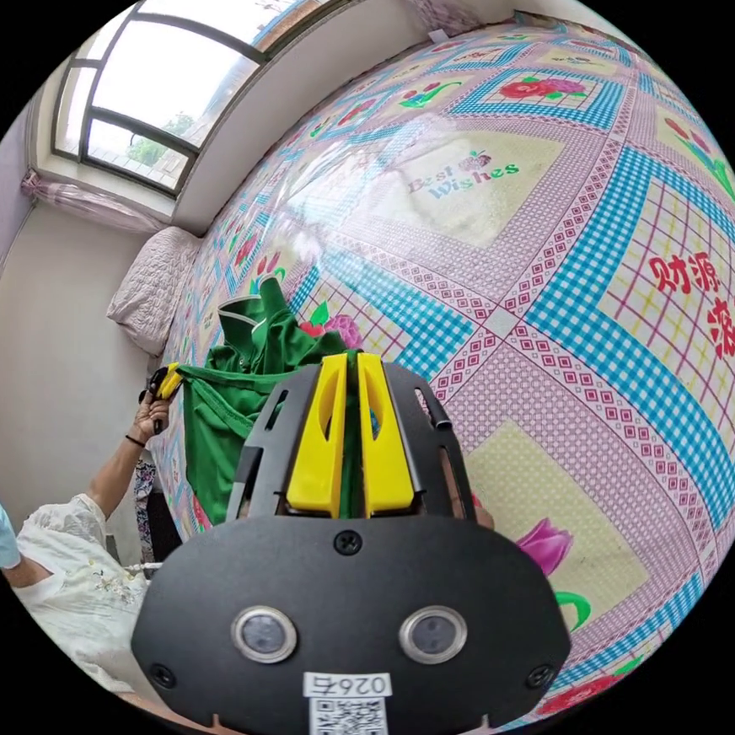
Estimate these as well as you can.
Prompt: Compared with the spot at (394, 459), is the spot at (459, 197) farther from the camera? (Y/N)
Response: Y

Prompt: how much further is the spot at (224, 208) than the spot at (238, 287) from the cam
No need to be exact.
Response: Around 839 millimeters deeper.

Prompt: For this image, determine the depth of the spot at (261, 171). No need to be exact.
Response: That's 909 millimeters.

